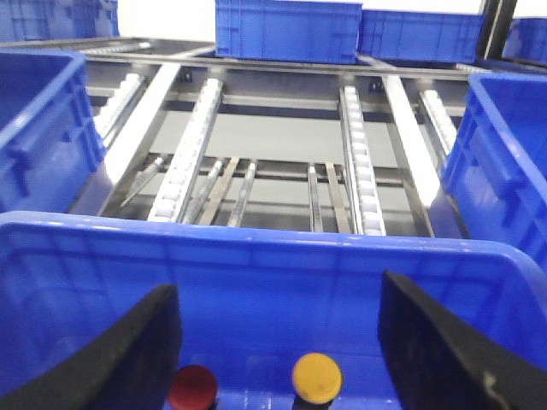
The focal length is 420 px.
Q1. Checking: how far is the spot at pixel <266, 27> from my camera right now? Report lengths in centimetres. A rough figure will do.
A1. Roughly 127 cm.

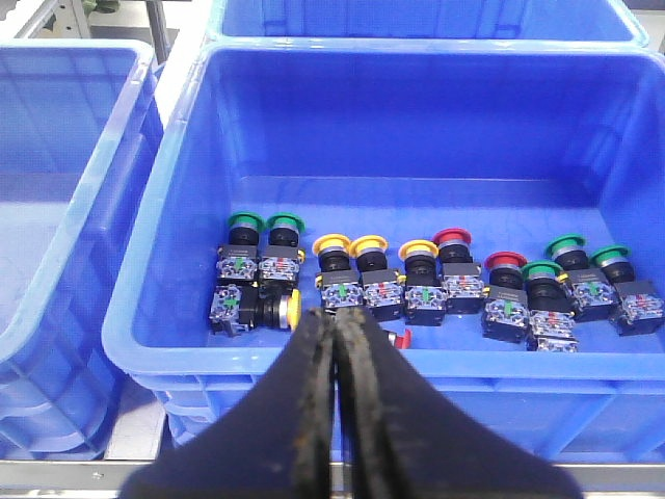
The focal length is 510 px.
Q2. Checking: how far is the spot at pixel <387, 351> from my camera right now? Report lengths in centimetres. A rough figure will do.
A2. Roughly 9 cm.

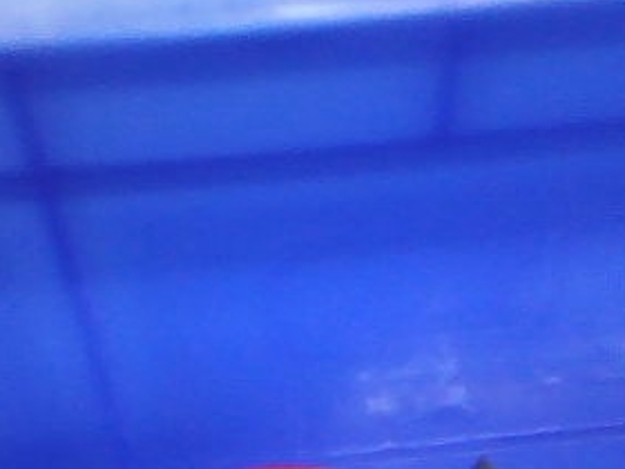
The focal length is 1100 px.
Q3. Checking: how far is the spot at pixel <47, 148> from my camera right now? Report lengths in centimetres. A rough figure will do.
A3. Roughly 19 cm.

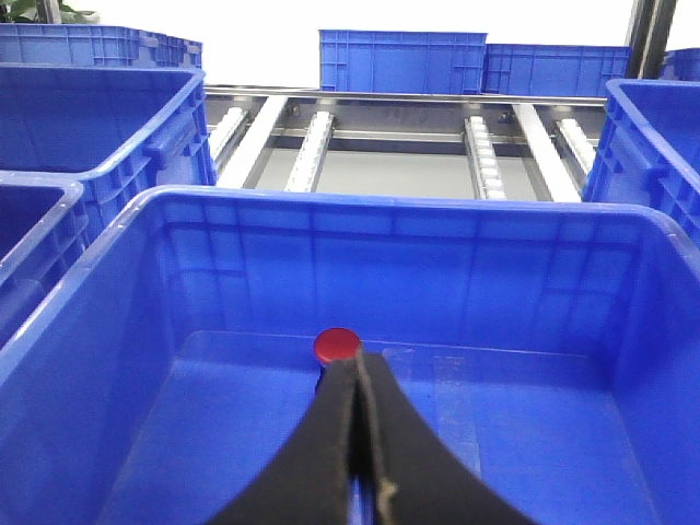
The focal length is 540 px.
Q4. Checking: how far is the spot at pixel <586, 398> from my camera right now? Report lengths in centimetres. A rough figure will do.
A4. Roughly 48 cm.

